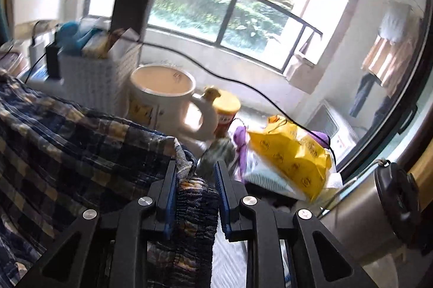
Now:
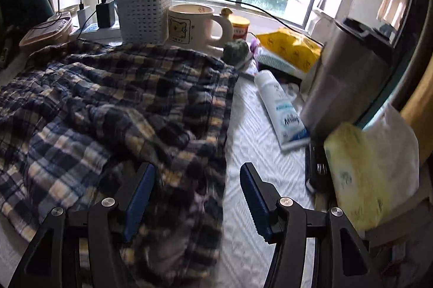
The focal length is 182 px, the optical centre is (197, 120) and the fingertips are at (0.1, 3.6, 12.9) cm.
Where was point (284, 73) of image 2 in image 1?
[276, 194]
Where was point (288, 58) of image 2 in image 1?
[284, 169]
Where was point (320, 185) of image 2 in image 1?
out of view
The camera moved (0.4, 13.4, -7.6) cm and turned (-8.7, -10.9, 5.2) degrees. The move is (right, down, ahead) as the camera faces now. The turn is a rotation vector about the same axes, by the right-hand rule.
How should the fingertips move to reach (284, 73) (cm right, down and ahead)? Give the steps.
Same point in image 1: (276, 194)
Lens distortion: too large to triangulate
Estimated depth ≈ 28.0 cm
Right of the camera ≈ 15.0 cm
Down from the camera ≈ -8.2 cm
Offset = (right, down, depth) - fingertips = (15.0, -8.2, 28.0) - (0.1, 3.6, 12.9) = (14.9, -11.8, 15.1) cm
Would the fingertips close on that exact spot? no
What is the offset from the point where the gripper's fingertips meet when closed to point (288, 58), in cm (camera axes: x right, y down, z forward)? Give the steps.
Same point in image 1: (284, 169)
Lens distortion: too large to triangulate
Estimated depth ≈ 28.3 cm
Right of the camera ≈ 16.5 cm
Down from the camera ≈ -11.2 cm
Offset = (right, down, depth) - fingertips = (16.5, -11.2, 28.3) - (0.1, 3.6, 12.9) = (16.4, -14.8, 15.4) cm
Would the fingertips close on that exact spot? no
